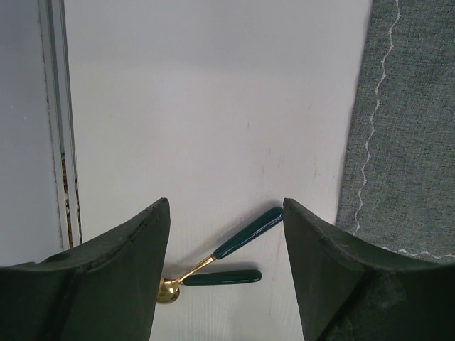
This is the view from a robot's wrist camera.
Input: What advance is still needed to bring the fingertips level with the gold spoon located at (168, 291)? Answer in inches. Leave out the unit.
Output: 0.5
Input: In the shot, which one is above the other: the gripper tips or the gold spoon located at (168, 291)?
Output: the gripper tips
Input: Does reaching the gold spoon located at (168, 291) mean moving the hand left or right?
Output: left
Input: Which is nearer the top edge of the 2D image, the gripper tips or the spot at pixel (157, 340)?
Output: the gripper tips
